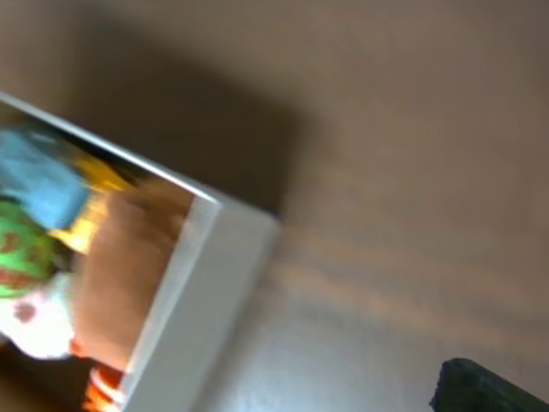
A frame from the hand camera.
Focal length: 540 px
Input: Depth reading at the surface at column 211, row 169? Answer in a sentence.
Output: I'd say 0.361 metres.
Input: Depth reading at the surface at column 49, row 39? Answer in a sentence.
Output: I'd say 0.418 metres.
Input: Depth reading at the surface at column 494, row 22? Answer in a sentence.
Output: I'd say 0.323 metres.
Input: Depth reading at the surface at column 94, row 392? Answer in a sentence.
Output: I'd say 0.313 metres.
Input: Depth reading at the surface at column 513, row 191? Answer in a sentence.
Output: I'd say 0.310 metres.
Input: Depth reading at the surface at column 12, row 195? Answer in a sentence.
Output: I'd say 0.330 metres.
Input: Quick sanity check: the surface at column 318, row 379 more than 0.58 metres out from the camera? (yes/no)
Output: No
Input: Could you tell me how far apart the surface at column 94, row 392 and the surface at column 513, row 191 really are? Tell me briefly.
Output: Estimated: 0.259 metres.
